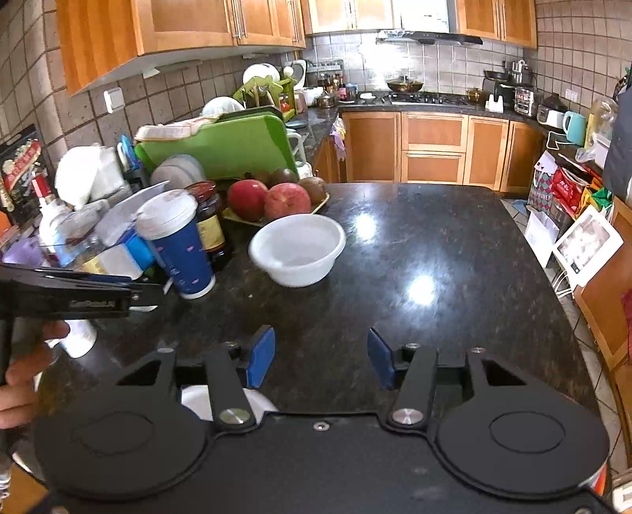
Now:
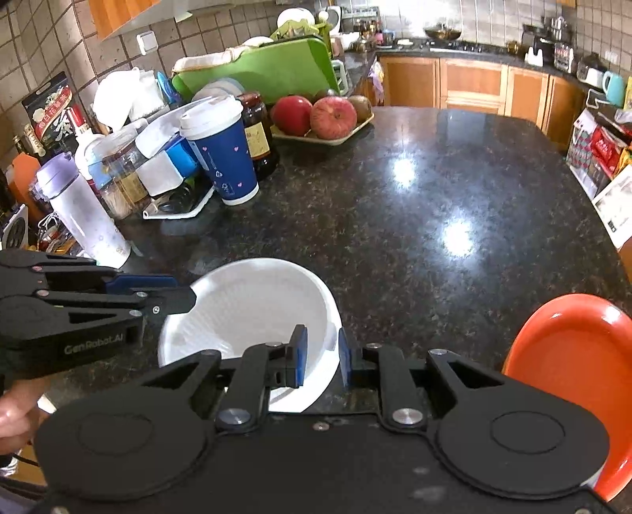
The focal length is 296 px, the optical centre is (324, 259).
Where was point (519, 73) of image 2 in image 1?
[480, 121]
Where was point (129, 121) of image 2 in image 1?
[91, 200]
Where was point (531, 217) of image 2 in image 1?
[481, 305]
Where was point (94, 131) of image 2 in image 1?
[58, 202]
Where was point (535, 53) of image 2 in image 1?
[496, 100]
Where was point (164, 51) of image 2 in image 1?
[130, 109]
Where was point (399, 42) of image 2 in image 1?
[362, 96]
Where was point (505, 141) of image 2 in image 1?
[459, 217]
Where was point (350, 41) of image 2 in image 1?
[314, 96]
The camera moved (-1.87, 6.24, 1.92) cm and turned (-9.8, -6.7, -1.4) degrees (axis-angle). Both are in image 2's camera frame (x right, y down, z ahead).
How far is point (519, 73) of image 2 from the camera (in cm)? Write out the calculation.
Match in image 1: (480, 121)
Lens distortion: too large to triangulate
Depth by eye ≈ 166.9 cm
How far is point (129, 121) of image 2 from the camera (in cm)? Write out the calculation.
Match in image 1: (91, 200)
Lens distortion: too large to triangulate
Depth by eye ≈ 41.5 cm
